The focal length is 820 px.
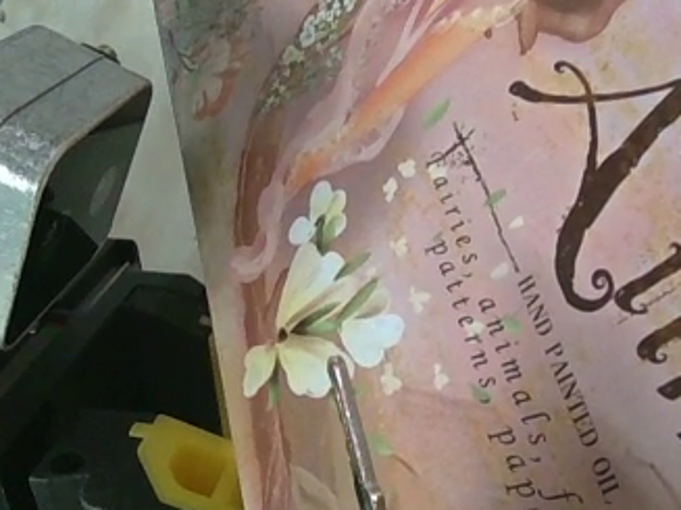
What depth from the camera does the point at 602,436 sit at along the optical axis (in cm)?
8.9

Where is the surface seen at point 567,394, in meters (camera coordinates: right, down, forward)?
(0.027, 0.016, 0.094)

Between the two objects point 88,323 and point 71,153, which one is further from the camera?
point 88,323

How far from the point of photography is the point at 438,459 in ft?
0.341

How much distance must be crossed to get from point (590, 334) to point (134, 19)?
1.180ft

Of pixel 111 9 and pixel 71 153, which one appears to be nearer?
pixel 71 153

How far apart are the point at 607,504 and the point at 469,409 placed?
0.022 m

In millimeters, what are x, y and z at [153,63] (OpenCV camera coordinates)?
(-84, -86, 380)

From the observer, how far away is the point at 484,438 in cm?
10.0

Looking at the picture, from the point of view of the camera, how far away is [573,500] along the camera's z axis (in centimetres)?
8.9

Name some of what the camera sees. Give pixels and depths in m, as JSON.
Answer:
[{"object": "key", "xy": [363, 461], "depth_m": 0.111}]

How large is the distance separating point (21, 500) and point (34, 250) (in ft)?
0.157

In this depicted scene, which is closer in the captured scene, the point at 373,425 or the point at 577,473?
the point at 577,473

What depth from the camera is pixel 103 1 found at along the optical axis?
1.449 ft

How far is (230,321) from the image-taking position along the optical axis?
143mm

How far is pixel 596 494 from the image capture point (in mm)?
88

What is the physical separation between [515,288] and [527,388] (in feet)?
0.043

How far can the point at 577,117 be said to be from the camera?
10.3 cm
